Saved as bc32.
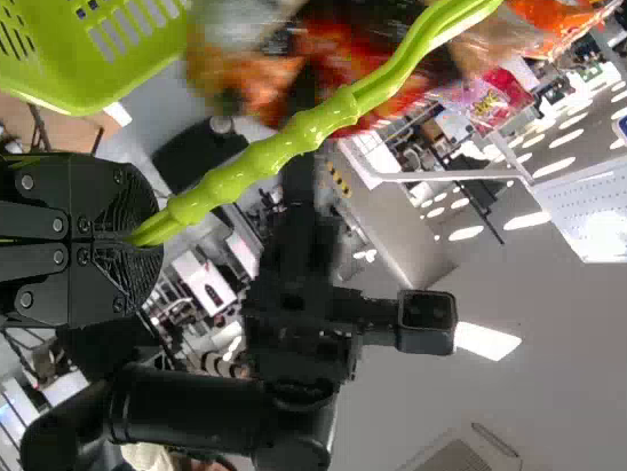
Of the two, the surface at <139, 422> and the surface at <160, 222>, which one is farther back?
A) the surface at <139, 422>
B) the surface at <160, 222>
A)
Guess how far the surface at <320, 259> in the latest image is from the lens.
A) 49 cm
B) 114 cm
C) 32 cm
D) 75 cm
C)
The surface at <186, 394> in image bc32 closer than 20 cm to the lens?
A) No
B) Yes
A)
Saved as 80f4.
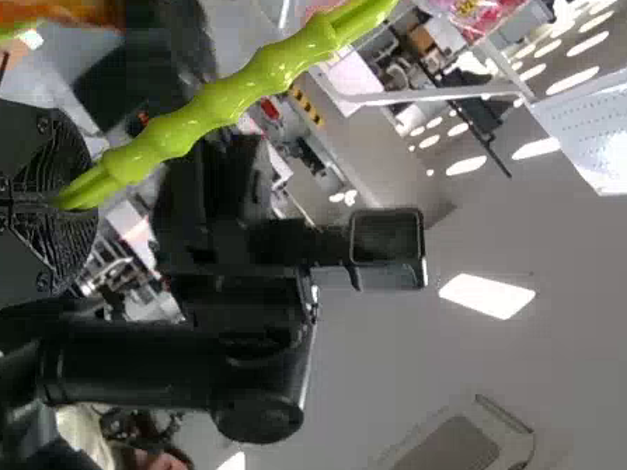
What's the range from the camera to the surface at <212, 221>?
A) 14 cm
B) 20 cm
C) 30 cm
C)
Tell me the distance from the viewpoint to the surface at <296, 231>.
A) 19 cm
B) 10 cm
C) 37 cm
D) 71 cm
C)
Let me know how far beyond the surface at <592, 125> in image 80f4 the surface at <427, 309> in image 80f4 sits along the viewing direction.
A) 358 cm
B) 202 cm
A)
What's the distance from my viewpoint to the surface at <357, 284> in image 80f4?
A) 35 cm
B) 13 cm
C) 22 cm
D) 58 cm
A)
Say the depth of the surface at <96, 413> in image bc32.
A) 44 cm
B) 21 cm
A)
